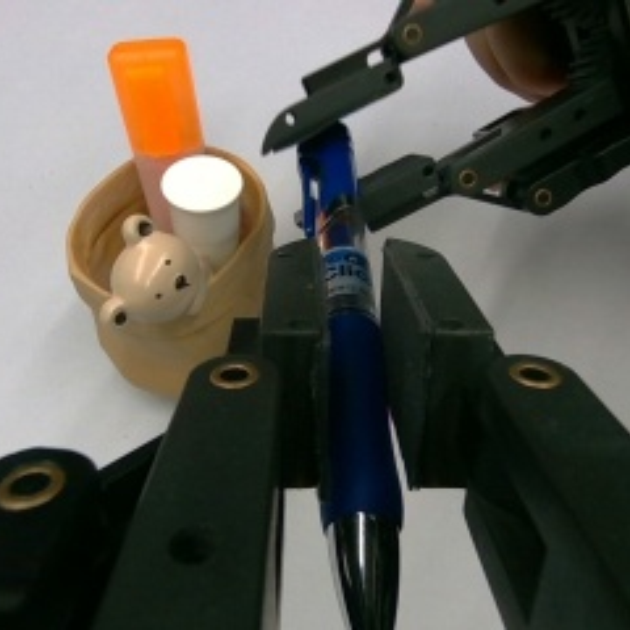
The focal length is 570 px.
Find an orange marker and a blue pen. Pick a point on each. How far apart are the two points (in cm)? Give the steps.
Orange marker: pixel (148, 61), depth ≈ 18.6 cm
Blue pen: pixel (360, 494), depth ≈ 8.2 cm
Gap across the image ≈ 12.4 cm
Depth gap = 18.6 - 8.2 = 10.4 cm
Distance = √(gap across the image² + depth gap²) = √(12.4² + 10.4²) = 16.2 cm
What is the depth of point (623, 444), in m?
0.06
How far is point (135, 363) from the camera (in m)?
0.23
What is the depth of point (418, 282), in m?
0.09
